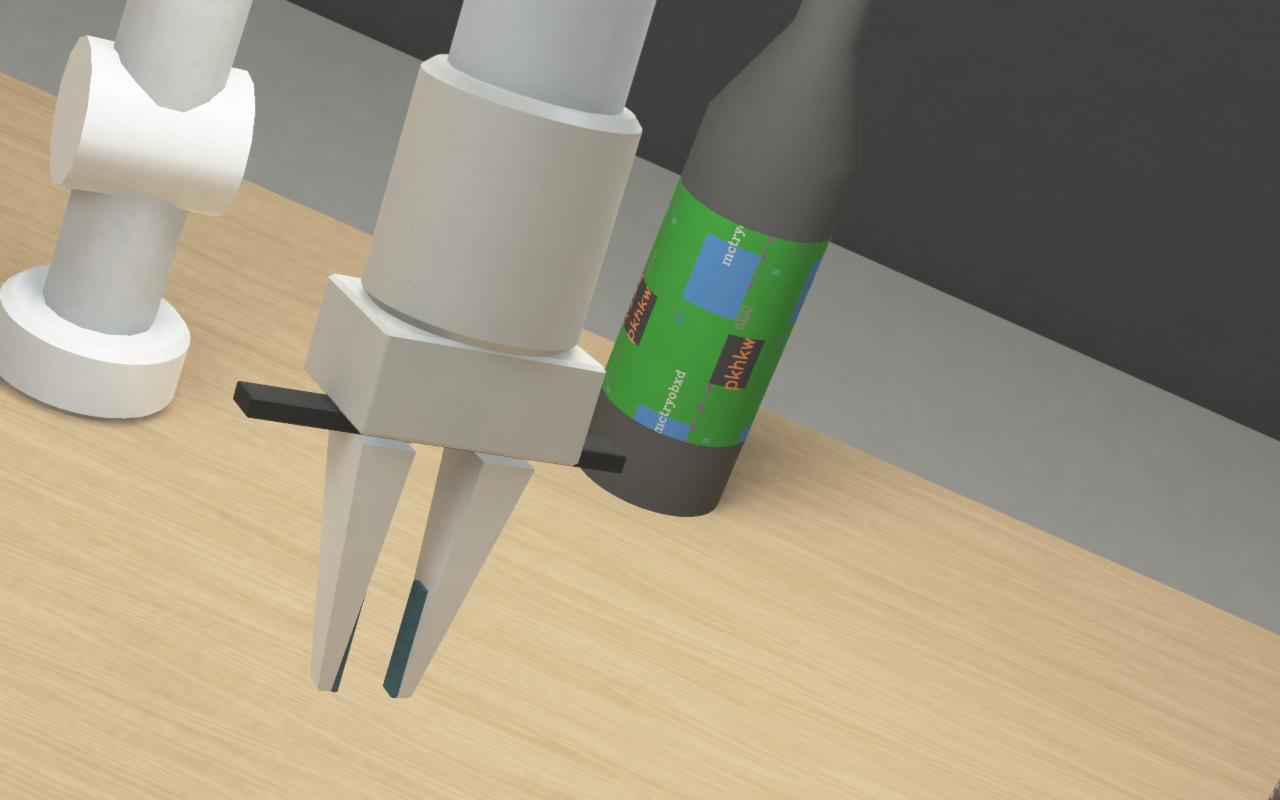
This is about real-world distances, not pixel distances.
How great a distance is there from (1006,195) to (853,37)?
2.63 meters

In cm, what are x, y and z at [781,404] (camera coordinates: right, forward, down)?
(18.1, 315.3, 0.6)

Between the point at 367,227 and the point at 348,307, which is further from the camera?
the point at 367,227

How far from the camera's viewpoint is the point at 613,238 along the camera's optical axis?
136.43 inches

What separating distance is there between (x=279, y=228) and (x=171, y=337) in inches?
9.68

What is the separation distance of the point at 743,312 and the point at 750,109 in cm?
9.4

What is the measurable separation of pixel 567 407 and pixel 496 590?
388 millimetres

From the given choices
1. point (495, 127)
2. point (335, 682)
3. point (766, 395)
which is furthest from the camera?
point (766, 395)

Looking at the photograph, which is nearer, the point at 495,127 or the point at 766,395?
the point at 495,127

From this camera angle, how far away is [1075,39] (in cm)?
358.7

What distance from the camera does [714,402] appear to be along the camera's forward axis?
45.29 inches

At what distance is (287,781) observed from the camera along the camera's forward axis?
88.1 cm

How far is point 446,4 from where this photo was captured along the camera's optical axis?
12.520ft

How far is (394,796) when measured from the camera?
896mm

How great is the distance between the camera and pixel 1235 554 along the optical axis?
127.86 inches

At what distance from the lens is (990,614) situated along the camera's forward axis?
3.953 ft

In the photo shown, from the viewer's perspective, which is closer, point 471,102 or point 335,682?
point 471,102

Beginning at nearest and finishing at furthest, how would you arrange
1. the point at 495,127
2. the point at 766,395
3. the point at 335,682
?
the point at 495,127 < the point at 335,682 < the point at 766,395

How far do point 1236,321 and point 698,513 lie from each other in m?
2.63

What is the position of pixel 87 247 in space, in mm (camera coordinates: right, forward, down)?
(-234, 1042, -65)

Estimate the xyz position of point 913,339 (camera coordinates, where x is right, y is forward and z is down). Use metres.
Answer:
(0.393, 3.534, -0.087)

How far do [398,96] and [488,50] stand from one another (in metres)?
3.06

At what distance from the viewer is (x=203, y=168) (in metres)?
1.02
